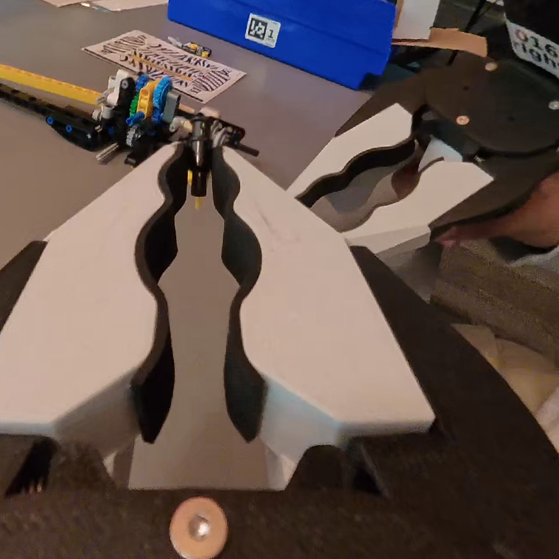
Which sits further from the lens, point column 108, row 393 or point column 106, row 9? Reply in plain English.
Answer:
Of the pair point column 106, row 9 and point column 108, row 393, the one farther out is point column 106, row 9.
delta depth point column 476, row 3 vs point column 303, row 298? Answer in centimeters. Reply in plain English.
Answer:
The depth gap between point column 303, row 298 and the farther point column 476, row 3 is 270.9 cm.
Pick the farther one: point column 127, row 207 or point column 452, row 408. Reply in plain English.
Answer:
Measured from the camera, the farther of point column 127, row 207 and point column 452, row 408 is point column 127, row 207.
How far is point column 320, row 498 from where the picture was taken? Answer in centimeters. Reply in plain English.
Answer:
From where the picture was taken, point column 320, row 498 is about 5.9 cm away.
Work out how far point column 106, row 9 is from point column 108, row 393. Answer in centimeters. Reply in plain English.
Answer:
The vector from point column 106, row 9 to point column 108, row 393 has a length of 62.3 cm.
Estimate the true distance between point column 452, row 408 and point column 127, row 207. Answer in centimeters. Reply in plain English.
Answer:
Straight-line distance, point column 452, row 408 to point column 127, row 207: 7.1 cm.
